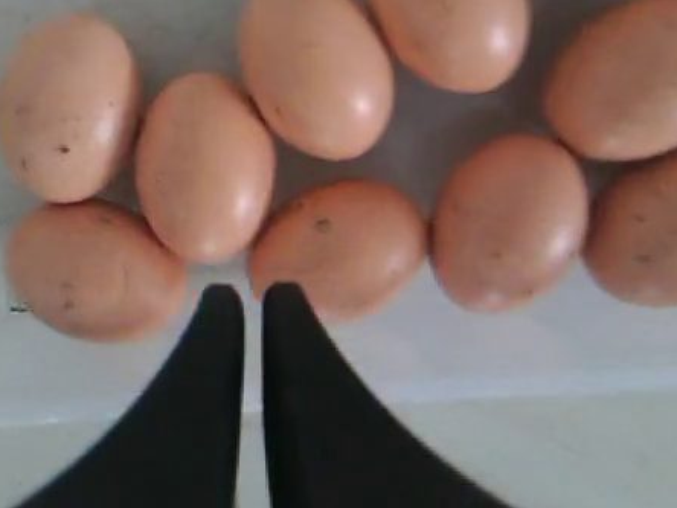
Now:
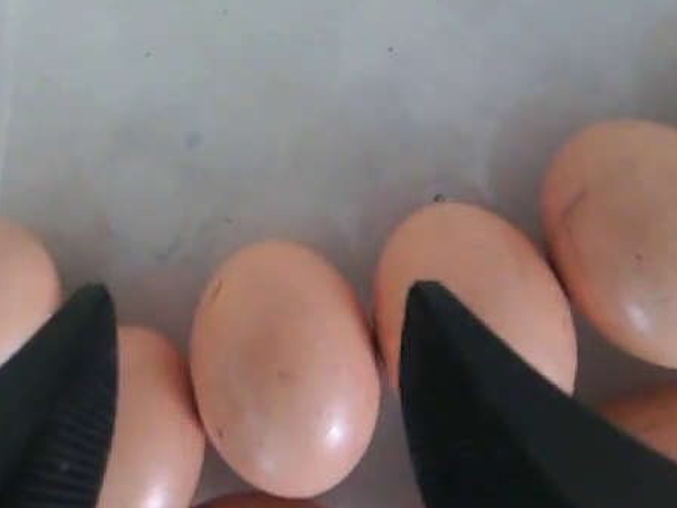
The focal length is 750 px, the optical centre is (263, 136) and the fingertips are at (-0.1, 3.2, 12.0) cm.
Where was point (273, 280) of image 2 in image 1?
out of view
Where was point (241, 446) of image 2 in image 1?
[297, 125]
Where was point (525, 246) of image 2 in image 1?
out of view
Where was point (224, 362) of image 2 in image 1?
[268, 66]
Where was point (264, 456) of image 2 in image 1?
[316, 130]
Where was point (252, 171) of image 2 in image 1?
out of view
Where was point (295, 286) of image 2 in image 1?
out of view
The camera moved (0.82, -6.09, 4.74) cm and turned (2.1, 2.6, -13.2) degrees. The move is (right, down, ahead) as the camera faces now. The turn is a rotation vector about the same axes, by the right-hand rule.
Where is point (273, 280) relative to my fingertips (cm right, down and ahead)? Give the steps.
Match in image 1: out of view, so can't triangulate
Estimated depth ≈ 15.6 cm
Right of the camera = (x - centre x) · depth / focal length = (273 - 263) · 15.6 / 750 = 0.2 cm
Down from the camera = (y - centre y) · depth / focal length = (280 - 136) · 15.6 / 750 = 3.0 cm
Offset = (right, down, depth) - fingertips = (0.2, 3.0, 15.6) - (-0.1, 3.2, 12.0) = (0.3, -0.2, 3.6) cm
Between the fingers? no
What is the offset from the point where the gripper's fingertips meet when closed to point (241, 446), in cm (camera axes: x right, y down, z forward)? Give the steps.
Match in image 1: (297, 125)
Lens distortion: small
Corrected for the turn = (297, 125) rotated by (-2.1, -2.6, 13.2) degrees = (262, 156)
Shift in y = 156 - 446 = -290 px
Pixels from centre = 156 - 136 = 20 px
Depth = (focal length · move down - pixels from centre · move ahead) / shift = (750 · (-6.09) - 20 · 4.74) / (-290) = (-4567.5 - 94.8) / (-290) = -4662.3 / (-290) = 16.1 cm
Right of the camera = (x - centre x) · depth / focal length = (241 - 263) · 16.1 / 750 = -0.5 cm
Down from the camera = (y - centre y) · depth / focal length = (446 - 136) · 16.1 / 750 = 6.7 cm
Offset = (right, down, depth) - fingertips = (-0.5, 6.7, 16.1) - (-0.1, 3.2, 12.0) = (-0.4, 3.5, 4.1) cm
Between the fingers? no
